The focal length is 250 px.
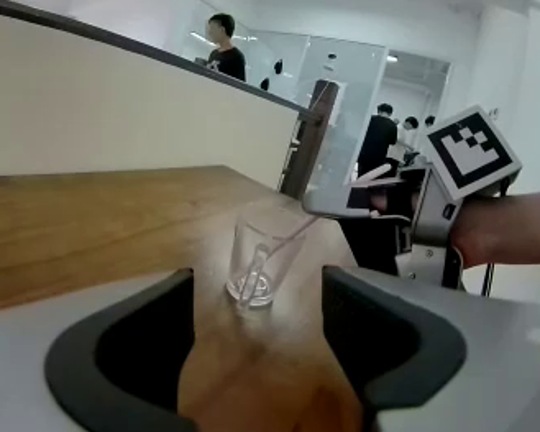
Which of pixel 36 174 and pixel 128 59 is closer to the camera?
pixel 36 174

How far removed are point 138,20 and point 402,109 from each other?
4024 mm

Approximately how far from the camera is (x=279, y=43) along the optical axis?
3.35 metres

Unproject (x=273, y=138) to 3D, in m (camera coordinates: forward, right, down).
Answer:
(1.004, 0.014, -0.322)

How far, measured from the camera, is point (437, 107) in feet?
9.19

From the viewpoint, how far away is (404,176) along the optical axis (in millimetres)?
188

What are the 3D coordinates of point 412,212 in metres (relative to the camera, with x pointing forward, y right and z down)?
(0.198, 0.121, 0.002)

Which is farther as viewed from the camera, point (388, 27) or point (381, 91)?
point (381, 91)

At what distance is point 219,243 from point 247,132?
558mm

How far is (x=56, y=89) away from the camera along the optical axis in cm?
30.3

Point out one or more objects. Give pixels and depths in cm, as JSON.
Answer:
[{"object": "straw", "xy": [299, 230], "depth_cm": 26.3}, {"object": "cup", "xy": [258, 265], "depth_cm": 24.6}]

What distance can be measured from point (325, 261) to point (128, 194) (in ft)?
1.18

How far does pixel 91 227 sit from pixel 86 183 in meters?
0.14

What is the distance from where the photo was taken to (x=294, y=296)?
318mm

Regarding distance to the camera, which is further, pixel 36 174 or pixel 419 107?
pixel 419 107

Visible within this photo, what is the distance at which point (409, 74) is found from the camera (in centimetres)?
294.4

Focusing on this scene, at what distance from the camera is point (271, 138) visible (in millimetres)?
997

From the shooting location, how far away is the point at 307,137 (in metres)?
1.59
